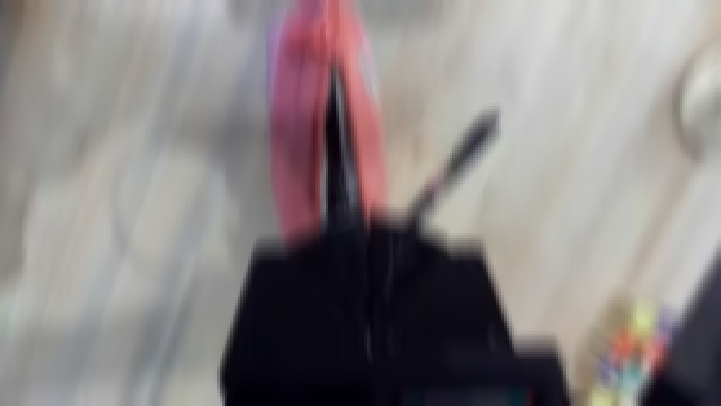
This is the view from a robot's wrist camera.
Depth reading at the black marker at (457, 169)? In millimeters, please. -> The camera is 382mm from the black marker at (457, 169).
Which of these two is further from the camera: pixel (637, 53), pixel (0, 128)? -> Pixel (637, 53) is further.
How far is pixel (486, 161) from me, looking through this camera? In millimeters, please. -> Estimated at 393mm.
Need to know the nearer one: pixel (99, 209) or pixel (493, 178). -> Pixel (99, 209) is nearer the lens.
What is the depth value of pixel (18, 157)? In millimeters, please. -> 307mm from the camera.
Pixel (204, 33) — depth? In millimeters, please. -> I'd estimate 315mm.
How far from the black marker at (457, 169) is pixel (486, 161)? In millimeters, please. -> The distance is about 32mm.
